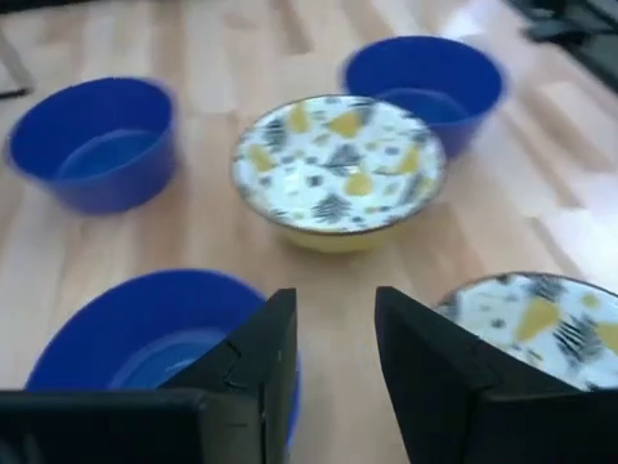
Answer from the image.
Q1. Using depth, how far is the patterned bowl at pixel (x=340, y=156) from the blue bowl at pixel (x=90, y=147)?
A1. 8.4 inches

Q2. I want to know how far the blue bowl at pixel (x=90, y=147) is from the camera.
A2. 13.8 inches

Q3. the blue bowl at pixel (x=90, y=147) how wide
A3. 4.6 inches

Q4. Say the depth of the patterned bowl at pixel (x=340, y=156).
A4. 11.8 inches

